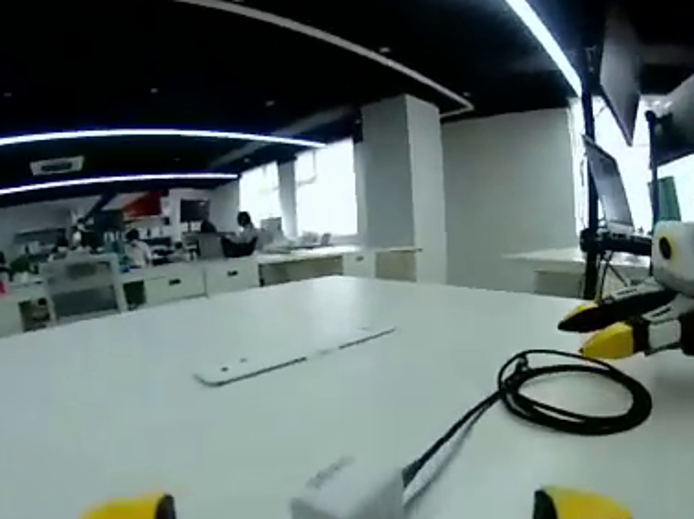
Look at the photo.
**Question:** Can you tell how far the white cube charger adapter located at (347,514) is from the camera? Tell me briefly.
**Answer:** Depth: 5.2 in.

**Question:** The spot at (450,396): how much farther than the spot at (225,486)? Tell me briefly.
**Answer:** 4.9 in more distance.

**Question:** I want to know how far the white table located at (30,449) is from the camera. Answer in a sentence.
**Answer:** The white table located at (30,449) sits about 8.3 in away.

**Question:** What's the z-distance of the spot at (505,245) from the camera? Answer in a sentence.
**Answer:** It's about 197.1 in away.

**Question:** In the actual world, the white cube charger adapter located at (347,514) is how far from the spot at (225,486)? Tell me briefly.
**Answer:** Around 4.3 in, point to point.

